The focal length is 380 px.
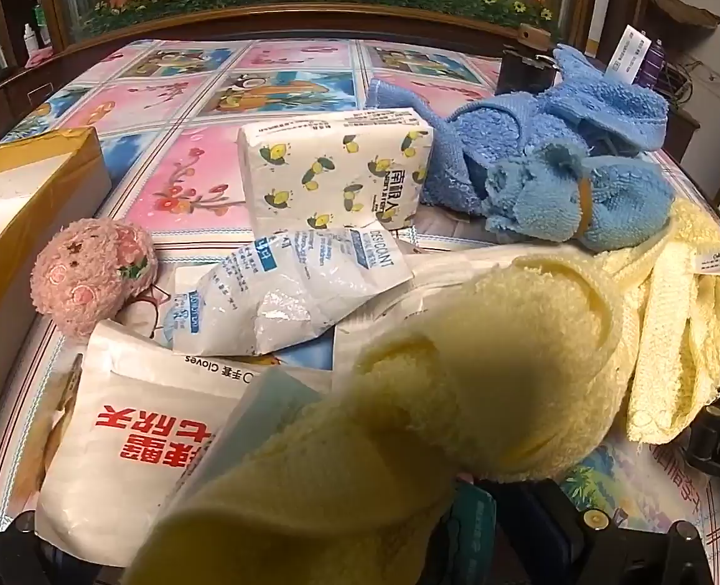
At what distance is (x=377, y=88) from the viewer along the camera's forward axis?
6.02 inches

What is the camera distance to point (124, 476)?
0.261 ft

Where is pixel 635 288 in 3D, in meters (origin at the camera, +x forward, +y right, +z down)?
(0.093, 0.083, -0.003)

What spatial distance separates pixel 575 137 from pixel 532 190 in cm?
7.6

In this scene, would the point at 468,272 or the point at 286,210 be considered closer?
the point at 468,272

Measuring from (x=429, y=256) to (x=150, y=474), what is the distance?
0.11m

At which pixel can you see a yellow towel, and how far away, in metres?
[486,368], 0.066 metres

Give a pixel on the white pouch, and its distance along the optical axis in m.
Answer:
[131, 435], 0.088 m

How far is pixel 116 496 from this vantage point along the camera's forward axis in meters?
0.07

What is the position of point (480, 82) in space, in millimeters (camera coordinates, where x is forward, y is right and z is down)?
(391, 148, -249)

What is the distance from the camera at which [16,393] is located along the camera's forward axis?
10.4 cm

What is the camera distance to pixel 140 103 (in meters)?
0.29

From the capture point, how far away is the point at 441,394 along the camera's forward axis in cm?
6.6

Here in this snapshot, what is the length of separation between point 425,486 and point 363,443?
0.051 ft

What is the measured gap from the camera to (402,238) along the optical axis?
0.18m

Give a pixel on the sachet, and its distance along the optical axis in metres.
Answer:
[293,287], 0.117 metres

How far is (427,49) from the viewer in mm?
481

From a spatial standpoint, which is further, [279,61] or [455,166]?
[279,61]

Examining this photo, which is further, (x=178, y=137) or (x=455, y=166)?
(x=178, y=137)

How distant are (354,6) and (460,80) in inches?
34.29
